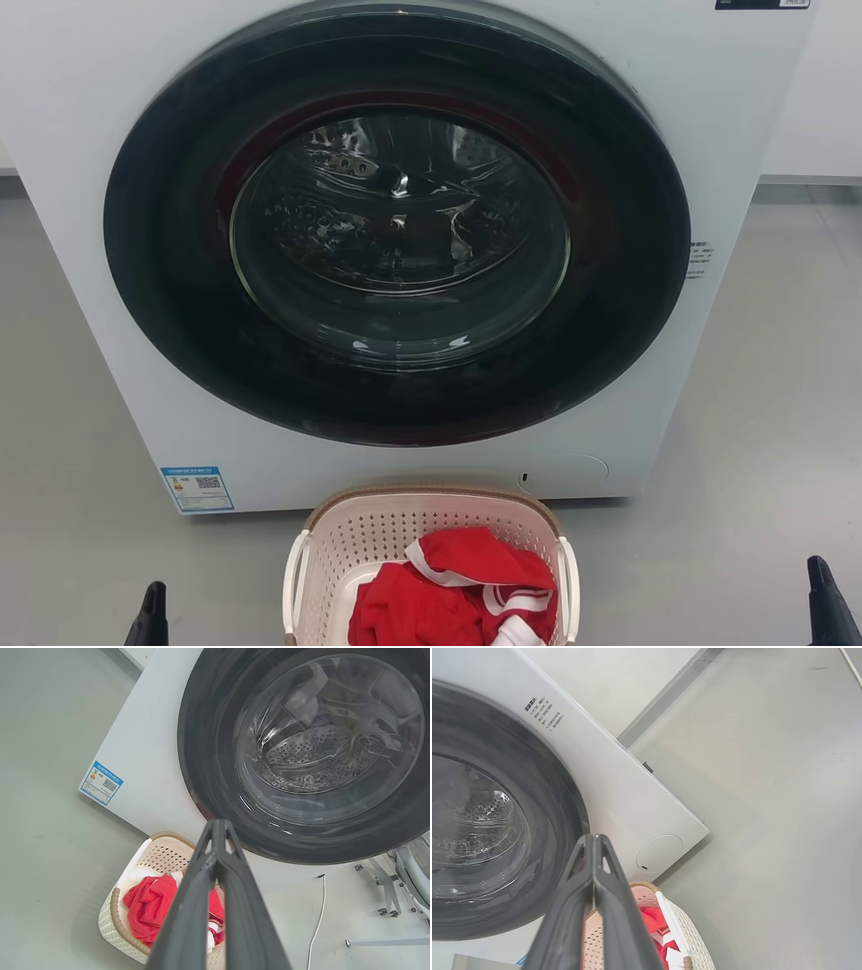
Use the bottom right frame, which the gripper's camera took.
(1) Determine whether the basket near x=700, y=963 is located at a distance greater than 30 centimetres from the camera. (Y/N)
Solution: Y
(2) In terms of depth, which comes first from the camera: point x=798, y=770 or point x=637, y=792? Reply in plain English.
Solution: Of point x=798, y=770 and point x=637, y=792, nearest the camera position is point x=637, y=792.
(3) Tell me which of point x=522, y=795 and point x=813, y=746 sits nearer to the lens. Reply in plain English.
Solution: Point x=522, y=795 and point x=813, y=746 differ in depth, and the closer of them is point x=522, y=795.
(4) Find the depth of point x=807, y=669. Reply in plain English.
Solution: The camera is separated from point x=807, y=669 by 73.5 centimetres.
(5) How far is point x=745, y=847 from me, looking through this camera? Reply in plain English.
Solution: From where the picture was taken, point x=745, y=847 is about 56.2 centimetres away.
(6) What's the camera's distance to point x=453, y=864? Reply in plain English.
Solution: The distance between the lens and point x=453, y=864 is 43.4 centimetres.
